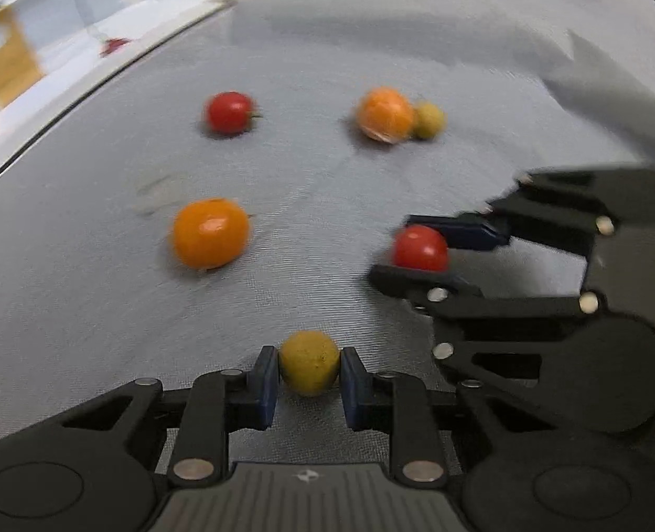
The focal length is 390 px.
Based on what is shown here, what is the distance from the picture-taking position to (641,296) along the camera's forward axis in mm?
103

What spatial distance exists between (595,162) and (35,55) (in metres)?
0.520

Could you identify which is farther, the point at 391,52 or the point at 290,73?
the point at 391,52

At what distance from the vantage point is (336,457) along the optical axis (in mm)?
149

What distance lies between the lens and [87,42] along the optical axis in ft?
0.968

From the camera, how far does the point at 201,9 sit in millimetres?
291

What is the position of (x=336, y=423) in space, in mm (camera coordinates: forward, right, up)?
(156, 4, -67)

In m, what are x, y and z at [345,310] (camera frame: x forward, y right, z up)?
(0.184, 0.008, -0.021)

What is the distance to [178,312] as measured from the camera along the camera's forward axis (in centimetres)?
17.8

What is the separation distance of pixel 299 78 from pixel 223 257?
6.73 inches

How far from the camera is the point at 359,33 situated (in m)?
0.305

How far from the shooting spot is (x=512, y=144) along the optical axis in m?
0.254

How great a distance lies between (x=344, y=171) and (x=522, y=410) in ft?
0.595

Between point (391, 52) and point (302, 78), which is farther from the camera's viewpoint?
point (391, 52)

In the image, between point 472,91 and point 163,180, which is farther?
point 472,91

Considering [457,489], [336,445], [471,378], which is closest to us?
[457,489]

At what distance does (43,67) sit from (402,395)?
0.423m

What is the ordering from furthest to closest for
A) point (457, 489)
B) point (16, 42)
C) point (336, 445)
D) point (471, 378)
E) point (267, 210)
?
point (16, 42), point (267, 210), point (336, 445), point (471, 378), point (457, 489)

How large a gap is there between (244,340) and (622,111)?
0.379 metres

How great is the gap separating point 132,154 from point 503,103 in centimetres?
28.7

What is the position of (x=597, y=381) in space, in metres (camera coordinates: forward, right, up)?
(0.094, 0.082, -0.035)

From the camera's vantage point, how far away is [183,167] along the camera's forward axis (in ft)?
0.744

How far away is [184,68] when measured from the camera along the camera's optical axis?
27.6 centimetres
